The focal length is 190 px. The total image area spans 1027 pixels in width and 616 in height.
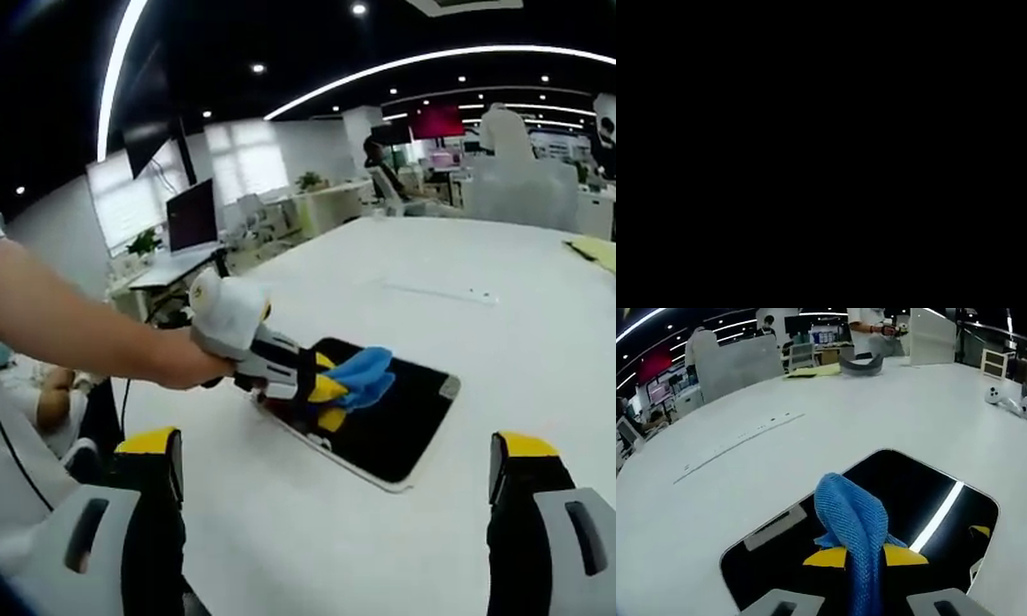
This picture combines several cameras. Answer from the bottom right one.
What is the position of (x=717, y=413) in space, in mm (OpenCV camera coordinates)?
(-352, -155, 532)

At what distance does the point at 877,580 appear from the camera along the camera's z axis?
8.1 cm

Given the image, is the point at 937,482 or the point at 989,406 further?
the point at 989,406

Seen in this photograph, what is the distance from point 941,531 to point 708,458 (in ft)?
1.154

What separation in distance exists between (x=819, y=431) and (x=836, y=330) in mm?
6444

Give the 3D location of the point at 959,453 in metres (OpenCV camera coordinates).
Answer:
(0.181, -0.013, 0.198)

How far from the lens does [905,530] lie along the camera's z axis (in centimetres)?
13.0

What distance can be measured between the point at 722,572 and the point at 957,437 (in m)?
0.339

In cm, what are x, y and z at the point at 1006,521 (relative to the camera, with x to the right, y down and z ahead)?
(17.2, 5.8, 10.4)

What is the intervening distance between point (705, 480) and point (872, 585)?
26.1 centimetres

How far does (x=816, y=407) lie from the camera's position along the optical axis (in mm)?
386

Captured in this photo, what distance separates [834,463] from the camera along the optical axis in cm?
22.2

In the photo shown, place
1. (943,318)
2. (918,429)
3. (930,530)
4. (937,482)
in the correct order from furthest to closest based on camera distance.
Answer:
1. (943,318)
2. (918,429)
3. (937,482)
4. (930,530)

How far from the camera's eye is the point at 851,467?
0.203m

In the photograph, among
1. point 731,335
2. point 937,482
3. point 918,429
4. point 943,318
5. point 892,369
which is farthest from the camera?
point 731,335

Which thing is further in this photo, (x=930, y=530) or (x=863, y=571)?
(x=930, y=530)

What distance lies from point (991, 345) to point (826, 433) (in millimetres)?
6959

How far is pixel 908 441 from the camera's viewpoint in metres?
0.235

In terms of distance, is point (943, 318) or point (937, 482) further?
point (943, 318)

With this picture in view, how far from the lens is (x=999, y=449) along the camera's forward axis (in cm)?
18.7

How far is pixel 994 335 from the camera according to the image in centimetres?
284.7

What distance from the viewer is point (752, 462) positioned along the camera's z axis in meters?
0.253

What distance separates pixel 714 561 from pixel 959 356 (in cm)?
221.6
